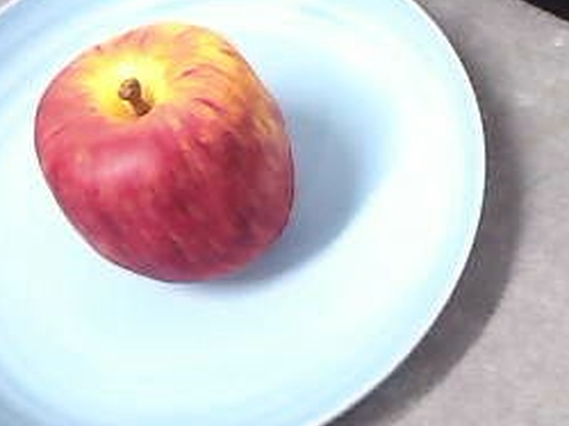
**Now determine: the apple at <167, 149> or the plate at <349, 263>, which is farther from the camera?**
That's the plate.

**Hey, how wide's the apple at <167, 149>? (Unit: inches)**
The apple at <167, 149>: about 3 inches.

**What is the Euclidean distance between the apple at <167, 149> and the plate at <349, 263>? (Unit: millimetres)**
Straight line: 78 millimetres.

